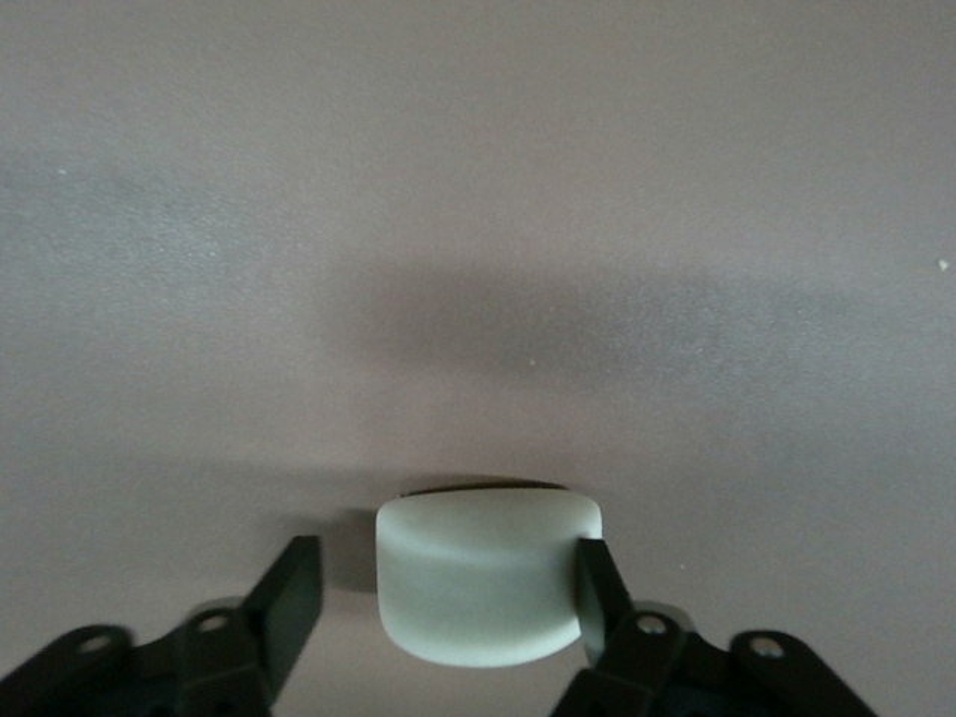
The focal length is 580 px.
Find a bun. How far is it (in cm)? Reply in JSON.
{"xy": [481, 577], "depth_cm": 14.2}
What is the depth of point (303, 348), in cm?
16.2
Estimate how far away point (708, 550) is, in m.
0.184
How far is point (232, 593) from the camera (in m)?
0.169
